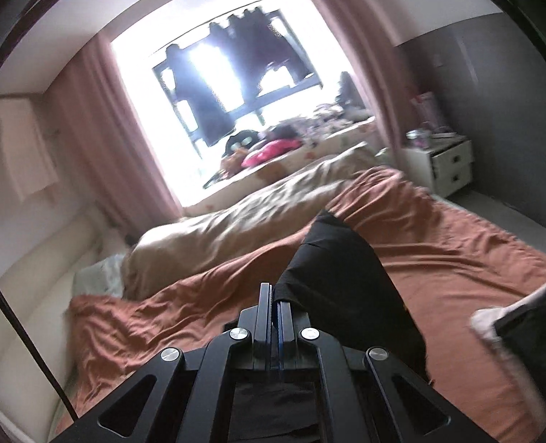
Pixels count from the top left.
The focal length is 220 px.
Q1. Depth-wise, the spot at pixel (449, 137) or the spot at pixel (391, 260): which comes first? Return JSON.
A1. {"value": "spot at pixel (391, 260)"}

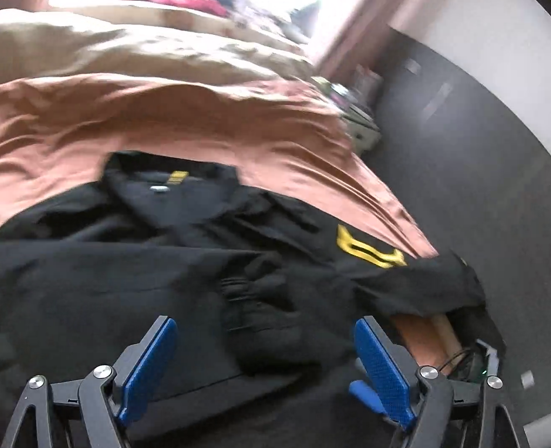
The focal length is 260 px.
Q2. Depth-wise, the spot at pixel (380, 421) or the spot at pixel (105, 332): which comes first? Return JSON.
A2. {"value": "spot at pixel (105, 332)"}

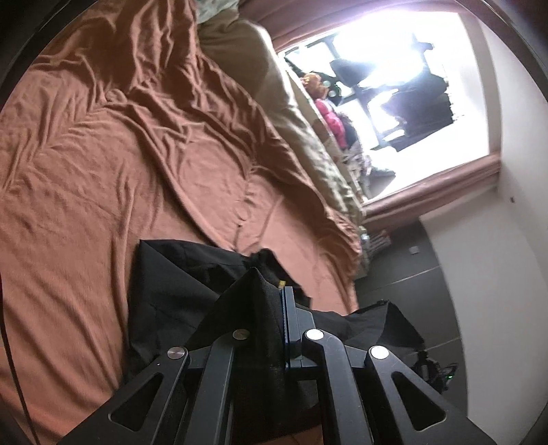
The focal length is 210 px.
Q3. Depth-wise, the spot at pixel (128, 189) or the spot at pixel (358, 164): which comes first? Return JSON.
A3. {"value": "spot at pixel (128, 189)"}

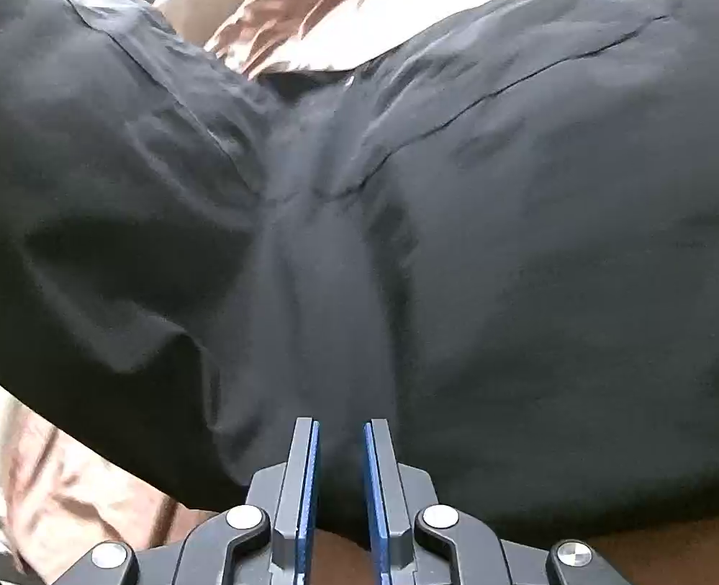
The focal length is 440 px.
Q4. Depth-wise, the spot at pixel (519, 26) or the spot at pixel (561, 197): which comes first? Return JSON.
A4. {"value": "spot at pixel (561, 197)"}

